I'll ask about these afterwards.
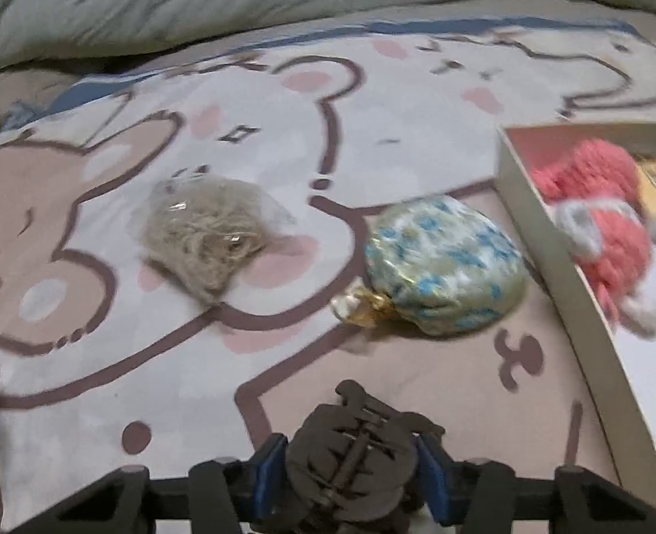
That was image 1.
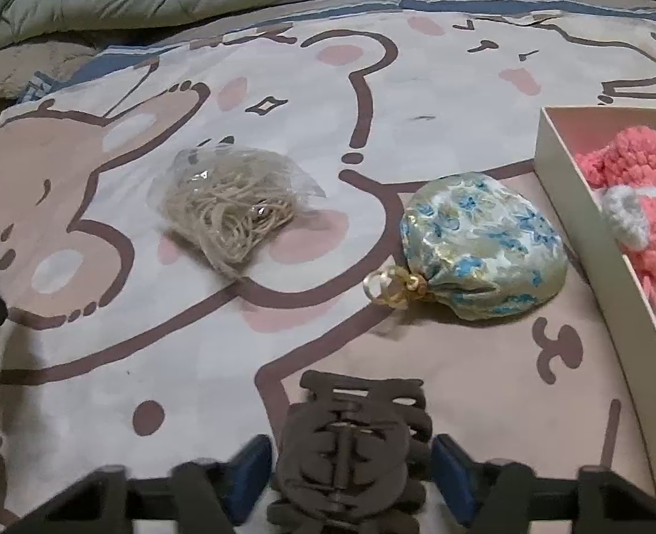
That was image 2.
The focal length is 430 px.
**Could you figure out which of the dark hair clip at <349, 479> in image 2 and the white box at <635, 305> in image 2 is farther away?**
The white box

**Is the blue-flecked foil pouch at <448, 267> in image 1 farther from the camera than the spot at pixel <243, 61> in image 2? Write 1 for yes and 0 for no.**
0

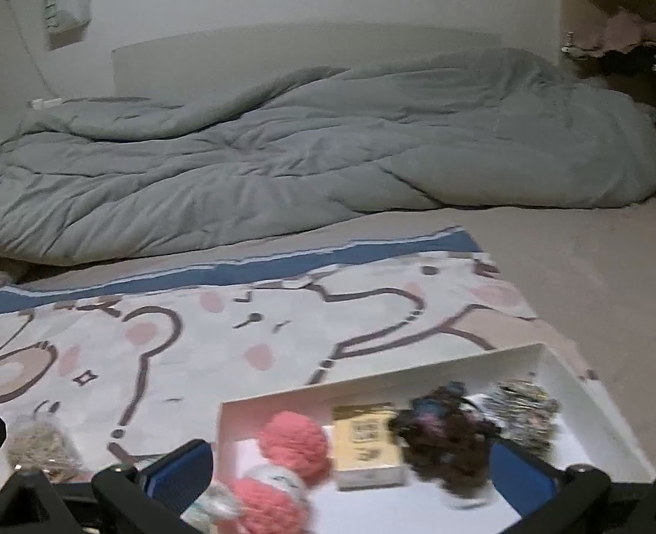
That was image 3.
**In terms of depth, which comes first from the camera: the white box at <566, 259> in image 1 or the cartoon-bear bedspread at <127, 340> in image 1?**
The white box

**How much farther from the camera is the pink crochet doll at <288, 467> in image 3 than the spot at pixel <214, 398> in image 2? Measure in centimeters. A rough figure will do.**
9 centimetres

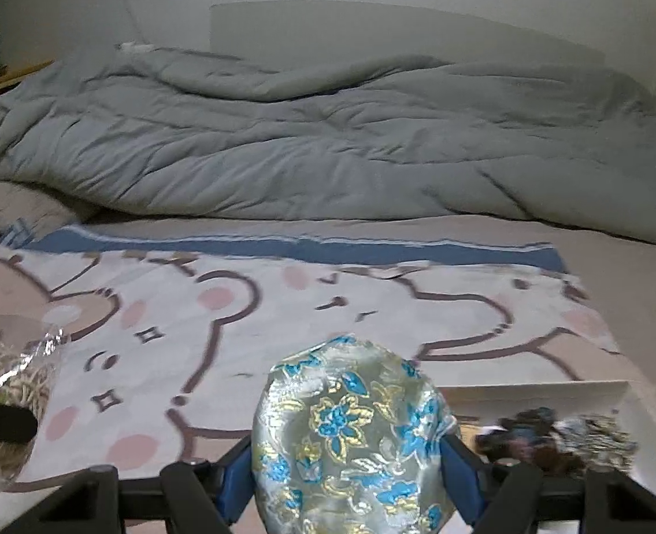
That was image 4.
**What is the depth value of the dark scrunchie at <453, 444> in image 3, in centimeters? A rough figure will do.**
28 centimetres

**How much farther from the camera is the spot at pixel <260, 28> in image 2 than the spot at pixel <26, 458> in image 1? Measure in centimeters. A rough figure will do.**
22 centimetres

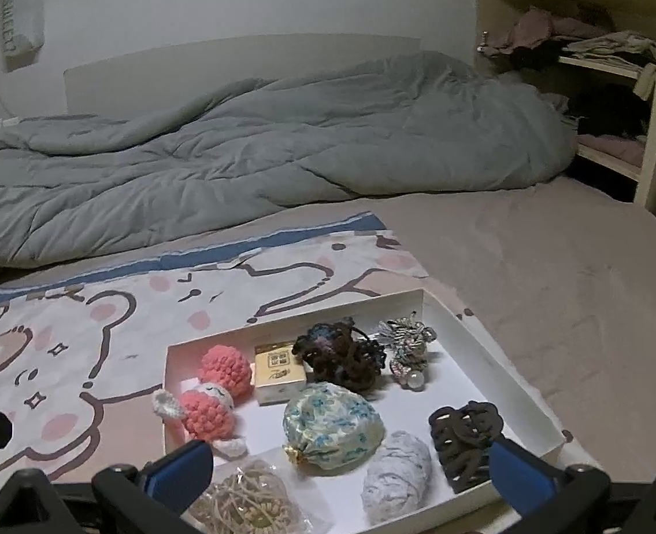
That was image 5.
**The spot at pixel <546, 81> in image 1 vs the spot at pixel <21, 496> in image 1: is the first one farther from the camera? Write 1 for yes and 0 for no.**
1

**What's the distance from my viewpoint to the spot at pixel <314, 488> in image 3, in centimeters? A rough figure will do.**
31 centimetres

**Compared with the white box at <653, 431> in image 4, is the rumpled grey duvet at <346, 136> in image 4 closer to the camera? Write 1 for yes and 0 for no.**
0

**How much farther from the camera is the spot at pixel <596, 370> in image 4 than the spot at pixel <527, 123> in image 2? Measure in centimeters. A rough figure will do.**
9 centimetres

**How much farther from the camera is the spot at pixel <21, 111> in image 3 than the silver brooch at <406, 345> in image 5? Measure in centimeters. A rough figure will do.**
43 centimetres

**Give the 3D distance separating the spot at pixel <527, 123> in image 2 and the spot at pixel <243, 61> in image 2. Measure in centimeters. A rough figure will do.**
28 centimetres

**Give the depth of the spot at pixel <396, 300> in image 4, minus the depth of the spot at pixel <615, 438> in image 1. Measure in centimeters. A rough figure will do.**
35 centimetres

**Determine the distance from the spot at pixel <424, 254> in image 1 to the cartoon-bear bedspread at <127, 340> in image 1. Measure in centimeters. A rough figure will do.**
19 centimetres

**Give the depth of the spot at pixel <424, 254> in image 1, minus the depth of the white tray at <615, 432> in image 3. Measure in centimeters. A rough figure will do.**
-5 centimetres

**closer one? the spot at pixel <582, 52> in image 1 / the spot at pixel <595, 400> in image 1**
The spot at pixel <595, 400> in image 1

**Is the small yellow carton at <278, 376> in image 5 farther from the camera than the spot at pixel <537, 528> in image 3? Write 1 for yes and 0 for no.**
1

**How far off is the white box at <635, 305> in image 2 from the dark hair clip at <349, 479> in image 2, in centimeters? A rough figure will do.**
14 centimetres

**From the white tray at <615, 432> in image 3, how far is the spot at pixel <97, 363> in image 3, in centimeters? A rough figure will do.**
55 centimetres

